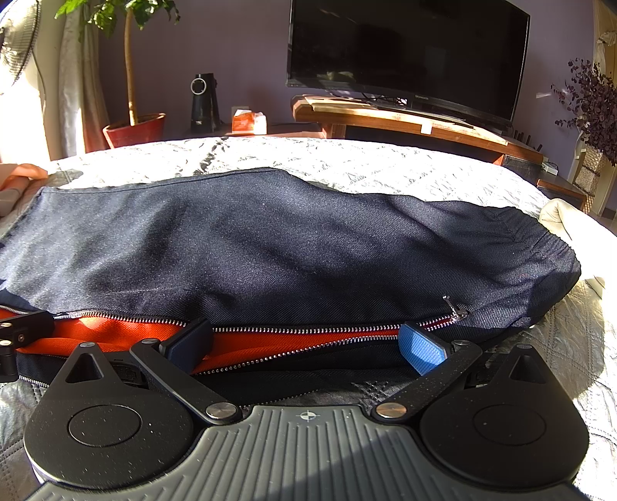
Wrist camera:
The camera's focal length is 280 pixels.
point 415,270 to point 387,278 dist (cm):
2.2
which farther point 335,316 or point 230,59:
point 230,59
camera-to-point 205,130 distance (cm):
100.7
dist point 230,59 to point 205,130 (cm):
38.0
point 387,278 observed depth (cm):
18.8
